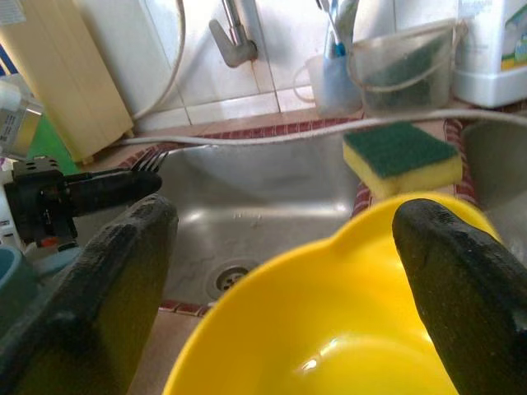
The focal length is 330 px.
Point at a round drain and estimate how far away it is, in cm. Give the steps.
Position in the image: (229, 271)
Edge pixels: (207, 291), (246, 258)
Apparent size = √((246 - 207)² + (291 - 258)²) = 51 px
Actual size ≈ 7.9 cm
Distance from the camera = focal length · actual size / apparent size = 330 · 7.9 / 51 = 51.1 cm
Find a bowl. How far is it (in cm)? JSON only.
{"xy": [328, 325], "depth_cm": 13.6}
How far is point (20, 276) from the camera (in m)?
0.150
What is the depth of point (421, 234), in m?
0.083
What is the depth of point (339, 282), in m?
0.134
